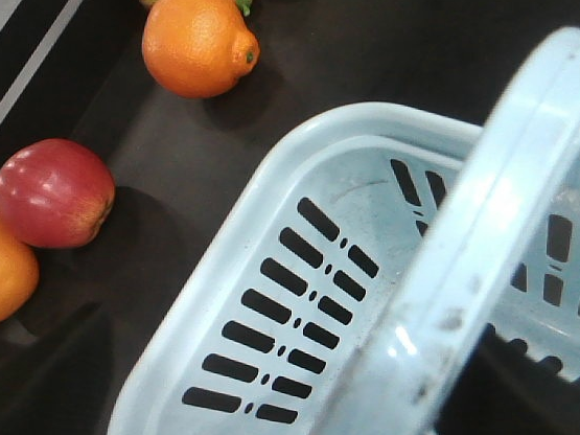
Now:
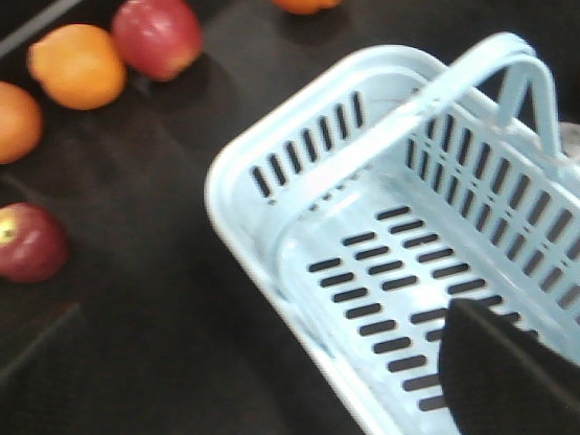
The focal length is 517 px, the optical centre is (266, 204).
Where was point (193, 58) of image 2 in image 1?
[107, 202]
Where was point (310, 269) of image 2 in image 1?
out of view
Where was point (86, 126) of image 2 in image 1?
[14, 334]
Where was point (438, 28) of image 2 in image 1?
[393, 41]
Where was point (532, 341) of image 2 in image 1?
on the gripper
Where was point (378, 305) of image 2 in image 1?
out of view
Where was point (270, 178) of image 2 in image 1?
[228, 380]
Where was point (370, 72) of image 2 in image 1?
[310, 163]
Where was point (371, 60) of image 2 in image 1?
[306, 144]
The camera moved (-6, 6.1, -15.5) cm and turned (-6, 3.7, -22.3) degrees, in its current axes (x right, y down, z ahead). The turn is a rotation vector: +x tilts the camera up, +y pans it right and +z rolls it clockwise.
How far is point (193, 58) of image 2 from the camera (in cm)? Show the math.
Same point in image 1: (107, 202)
Lens distortion: small
With the camera's turn undone = (107, 202) rotated by (6, -3.7, 22.3) degrees = (92, 79)
Parallax in x = 92 - 193 = -101 px
Pixels from centre = 92 - 266 = -174 px
Depth = (focal length * move right - pixels from centre * move ahead) / parallax = (517 * (-6) - (-174) * (-15.5)) / (-101) = (-3102 - 2697) / (-101) = -5799 / (-101) = 57.4 cm
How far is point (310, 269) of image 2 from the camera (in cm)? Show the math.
Same point in image 1: out of view, so can't triangulate
Depth ~ 46.6 cm
